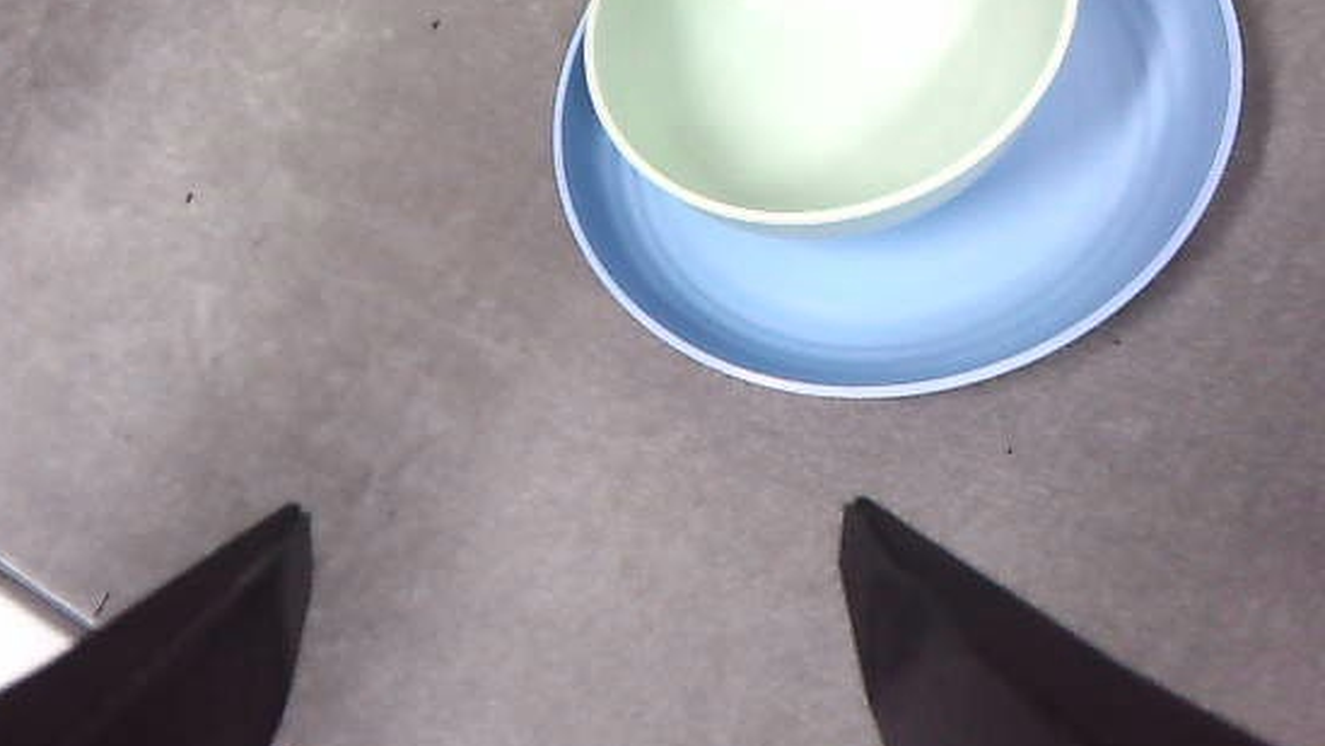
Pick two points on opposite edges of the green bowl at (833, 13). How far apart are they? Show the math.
True size ≈ 13.6 cm
Opposite edges: (590, 18), (1072, 18)
Size in the image = 1072 - 590 = 482 px
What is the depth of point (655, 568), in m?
0.326
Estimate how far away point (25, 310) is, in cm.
45.4
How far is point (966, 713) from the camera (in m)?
0.090
